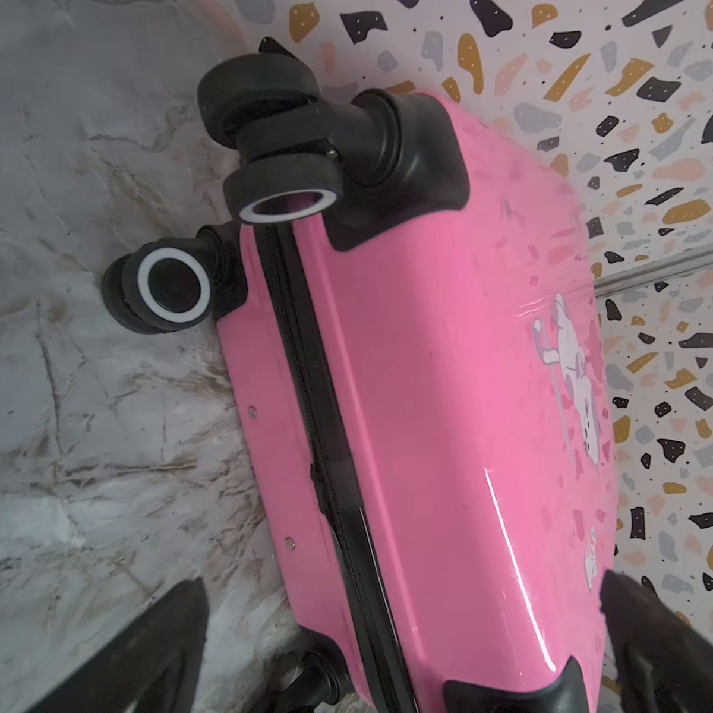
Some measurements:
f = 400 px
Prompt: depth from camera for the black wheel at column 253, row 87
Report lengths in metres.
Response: 0.160

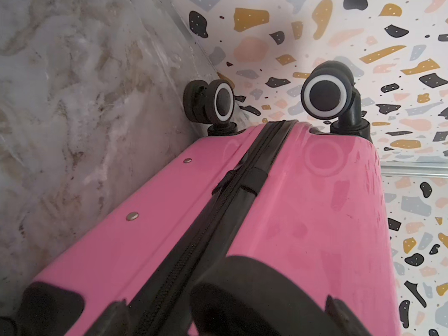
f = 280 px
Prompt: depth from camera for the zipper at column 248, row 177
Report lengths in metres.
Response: 0.227

